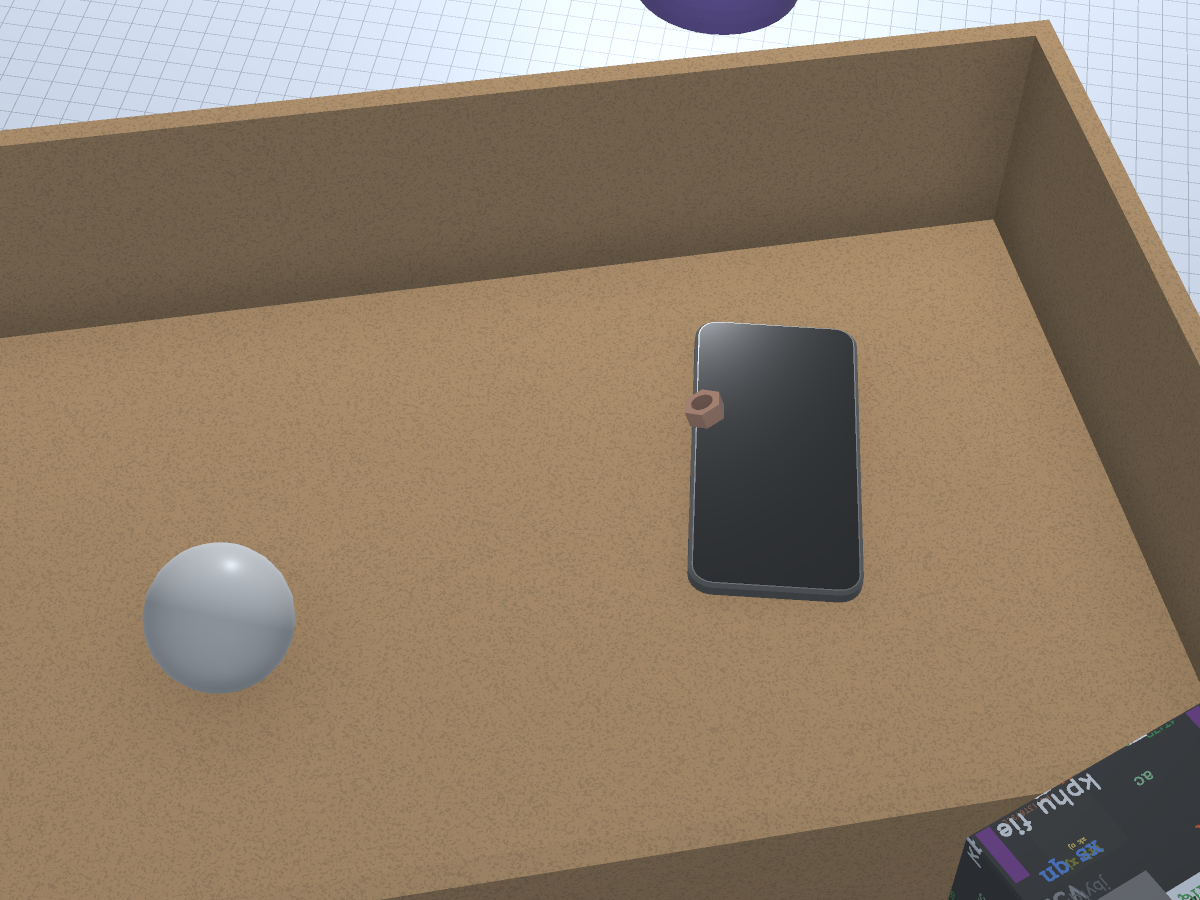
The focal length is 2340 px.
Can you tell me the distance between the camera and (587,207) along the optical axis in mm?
1103

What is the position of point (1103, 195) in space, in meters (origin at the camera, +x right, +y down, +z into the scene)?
(0.220, -0.111, 1.023)

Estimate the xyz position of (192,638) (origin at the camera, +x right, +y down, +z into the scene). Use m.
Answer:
(-0.161, 0.074, 0.924)

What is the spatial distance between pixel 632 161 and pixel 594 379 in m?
0.103

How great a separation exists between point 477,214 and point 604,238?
0.218 ft

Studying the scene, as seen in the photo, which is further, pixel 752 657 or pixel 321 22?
pixel 321 22

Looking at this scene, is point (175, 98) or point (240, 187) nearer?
point (240, 187)

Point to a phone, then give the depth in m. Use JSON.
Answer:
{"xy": [777, 465], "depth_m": 1.047}

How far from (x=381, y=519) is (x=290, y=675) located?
0.090 metres

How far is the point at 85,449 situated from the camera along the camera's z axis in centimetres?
104.8

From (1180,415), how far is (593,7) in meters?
0.444

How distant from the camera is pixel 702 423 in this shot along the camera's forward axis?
1053mm

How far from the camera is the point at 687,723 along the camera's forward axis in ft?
3.168

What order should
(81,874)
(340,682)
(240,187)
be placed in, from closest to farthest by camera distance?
(81,874) < (340,682) < (240,187)

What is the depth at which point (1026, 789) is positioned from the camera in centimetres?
81.3

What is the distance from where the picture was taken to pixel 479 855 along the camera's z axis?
922 millimetres

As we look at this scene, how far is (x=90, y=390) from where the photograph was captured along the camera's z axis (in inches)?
42.17

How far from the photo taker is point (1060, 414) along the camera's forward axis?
1084 mm
